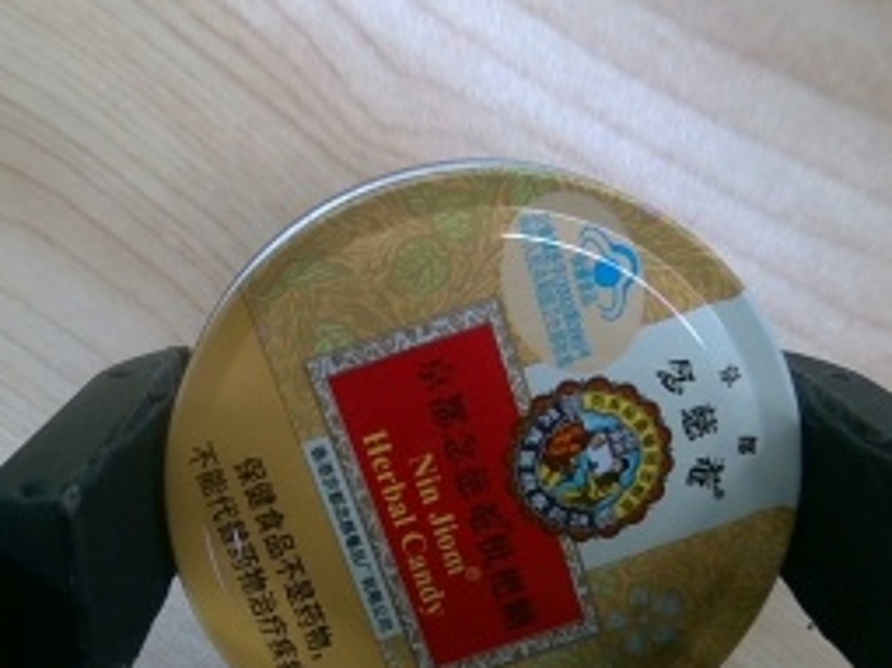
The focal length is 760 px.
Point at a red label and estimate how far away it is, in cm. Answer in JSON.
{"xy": [428, 407], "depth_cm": 7.7}
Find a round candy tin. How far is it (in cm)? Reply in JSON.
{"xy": [484, 445], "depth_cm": 7.8}
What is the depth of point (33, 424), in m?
0.13
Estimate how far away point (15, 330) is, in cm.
12.6
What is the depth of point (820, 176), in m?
0.12
